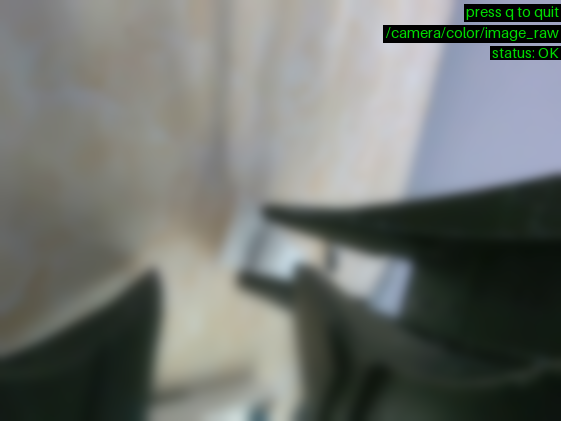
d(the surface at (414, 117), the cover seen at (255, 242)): 42.5 cm
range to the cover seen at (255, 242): 22.5 cm
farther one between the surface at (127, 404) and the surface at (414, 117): The surface at (414, 117)
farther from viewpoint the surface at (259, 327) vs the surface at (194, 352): The surface at (259, 327)
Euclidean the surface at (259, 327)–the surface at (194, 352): 7.9 cm
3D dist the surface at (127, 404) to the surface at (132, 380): 0.6 cm
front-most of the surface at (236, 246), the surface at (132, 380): The surface at (132, 380)
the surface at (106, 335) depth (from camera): 8.4 cm
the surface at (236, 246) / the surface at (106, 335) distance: 12.5 cm
